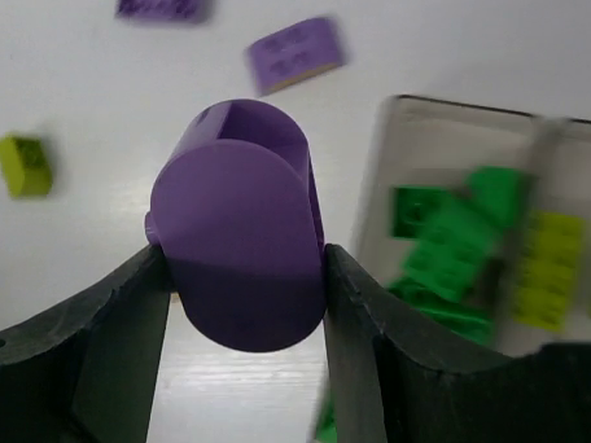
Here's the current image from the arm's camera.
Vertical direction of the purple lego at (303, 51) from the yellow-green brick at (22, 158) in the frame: up
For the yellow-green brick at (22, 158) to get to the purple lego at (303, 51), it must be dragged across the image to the right.
